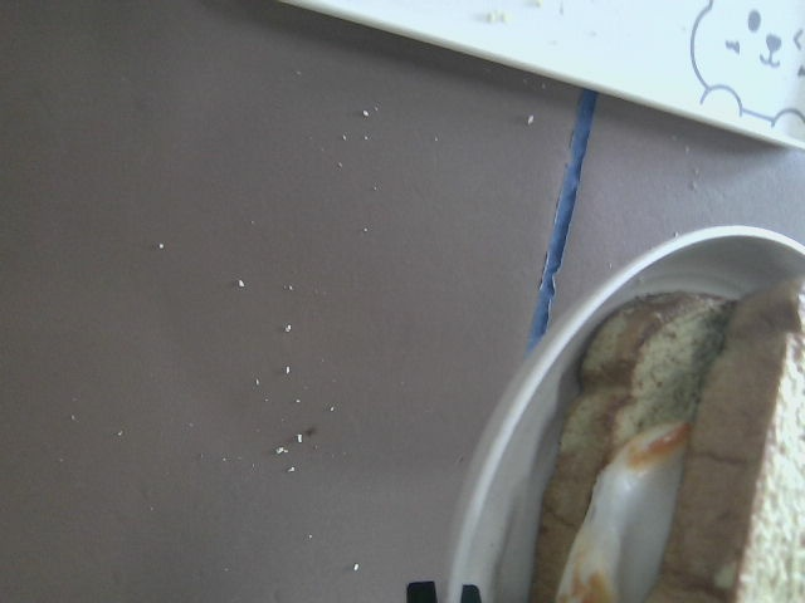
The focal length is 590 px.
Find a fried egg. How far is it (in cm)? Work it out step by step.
Position in the image: (619, 508)
Edges: (590, 500), (669, 529)
Size in pixels = sqrt((669 - 590)^2 + (529 - 500)^2) = 84 px
Physical size ≈ 2.2 cm
Distance = focal length * physical size / size in pixels = 590 * 2.2 / 84 = 15.5 cm
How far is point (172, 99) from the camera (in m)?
0.226
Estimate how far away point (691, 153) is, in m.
0.316
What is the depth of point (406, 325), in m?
0.278
